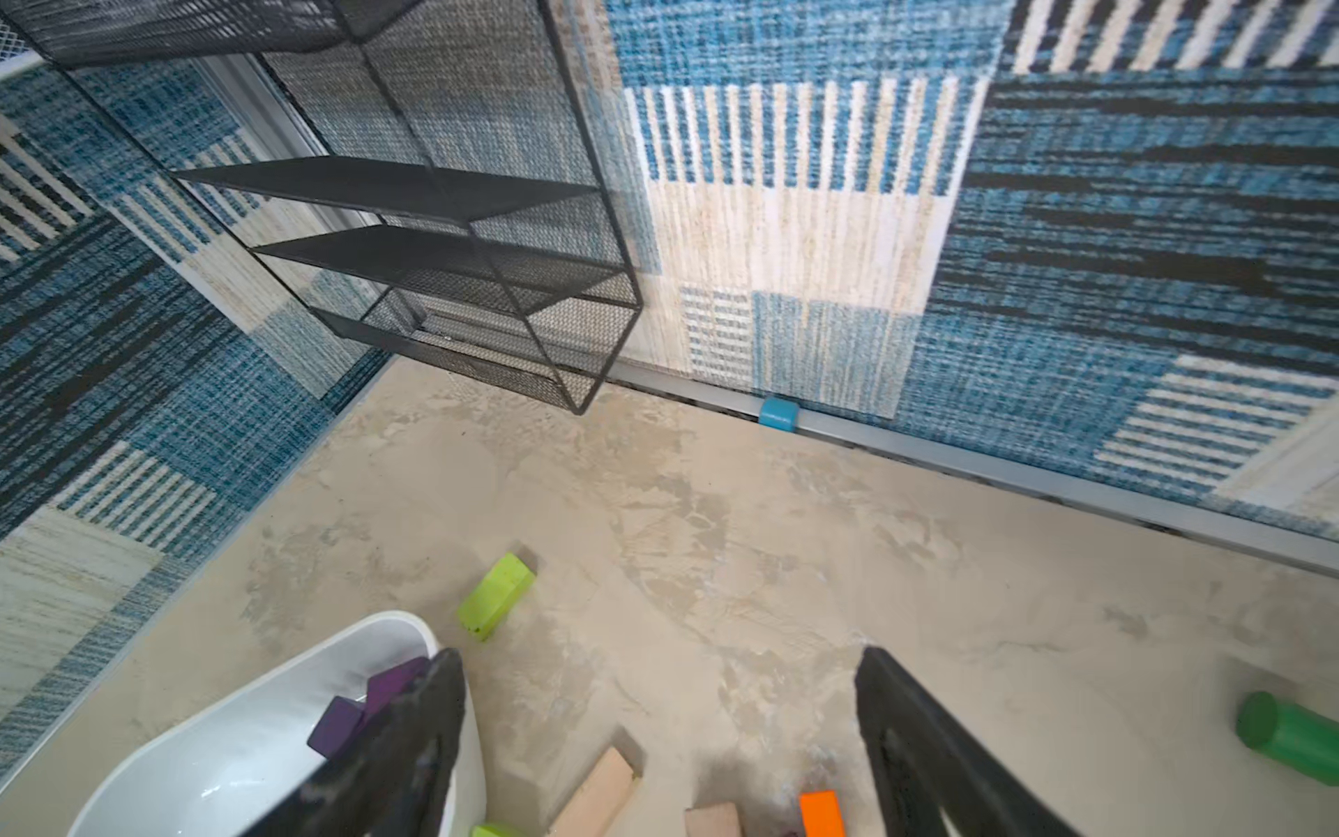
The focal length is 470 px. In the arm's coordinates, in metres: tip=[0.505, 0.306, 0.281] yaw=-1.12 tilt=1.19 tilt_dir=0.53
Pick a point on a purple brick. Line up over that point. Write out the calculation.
Purple brick: at (341, 716)
Spot straight below the gripper: (746, 797)
Gap right in the image ≈ -0.275 m
Gap up in the image ≈ 0.042 m
Image right, in the arm's axes = (cos(yaw), sin(yaw)) = (cos(-1.12), sin(-1.12)) = (0.436, -0.900)
Image up, in the arm's axes = (-sin(yaw), cos(yaw)) = (0.900, 0.436)
Move = gap right * image right + gap up * image up = -0.275 * (0.436, -0.900) + 0.042 * (0.900, 0.436) = (-0.082, 0.266) m
Target = tip + move = (0.505, 0.306) + (-0.082, 0.266) = (0.423, 0.572) m
Distance to move = sqrt((-0.082)^2 + 0.266^2) = 0.278 m
Lined up already (within 0.02 m)? 0.278 >= 0.02, so no
